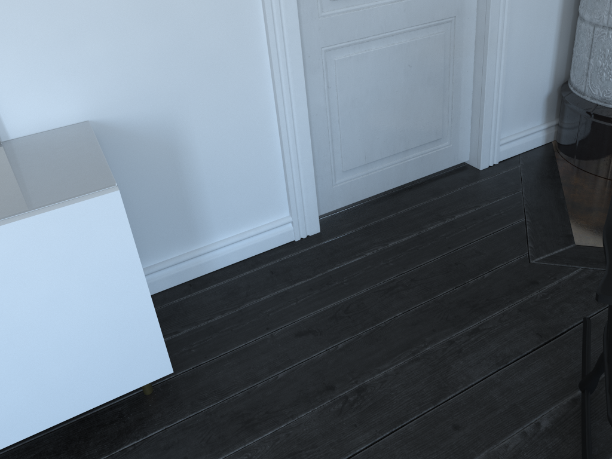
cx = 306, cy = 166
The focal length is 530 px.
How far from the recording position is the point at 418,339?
1.70 metres

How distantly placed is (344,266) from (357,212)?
0.39m

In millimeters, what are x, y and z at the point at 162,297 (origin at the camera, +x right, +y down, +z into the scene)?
(-548, 500, 2006)

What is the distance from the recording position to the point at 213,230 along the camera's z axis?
207cm

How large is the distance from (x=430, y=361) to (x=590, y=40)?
164 centimetres

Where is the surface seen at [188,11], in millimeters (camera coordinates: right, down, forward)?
(-384, -509, 1719)

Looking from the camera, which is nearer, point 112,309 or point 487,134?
point 112,309

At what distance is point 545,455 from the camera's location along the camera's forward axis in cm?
133

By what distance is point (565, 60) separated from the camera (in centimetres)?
268

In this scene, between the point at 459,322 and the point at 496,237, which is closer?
the point at 459,322

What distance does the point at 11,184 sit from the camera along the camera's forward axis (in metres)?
8.22

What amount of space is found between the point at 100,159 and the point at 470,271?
27.7 ft

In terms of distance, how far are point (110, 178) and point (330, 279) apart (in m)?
8.19

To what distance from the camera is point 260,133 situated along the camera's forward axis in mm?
2012

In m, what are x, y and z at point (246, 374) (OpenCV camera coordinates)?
(-0.19, 0.65, 1.64)

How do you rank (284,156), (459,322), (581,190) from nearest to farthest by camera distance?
(459,322), (284,156), (581,190)

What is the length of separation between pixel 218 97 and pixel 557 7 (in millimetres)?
1719

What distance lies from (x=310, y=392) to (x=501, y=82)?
1.68 m

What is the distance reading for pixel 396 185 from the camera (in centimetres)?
252

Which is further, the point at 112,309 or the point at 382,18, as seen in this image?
the point at 382,18

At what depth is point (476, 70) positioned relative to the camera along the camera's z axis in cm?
247

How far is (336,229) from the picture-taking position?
7.56 feet

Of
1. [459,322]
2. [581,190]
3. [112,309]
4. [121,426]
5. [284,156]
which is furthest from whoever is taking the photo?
[581,190]
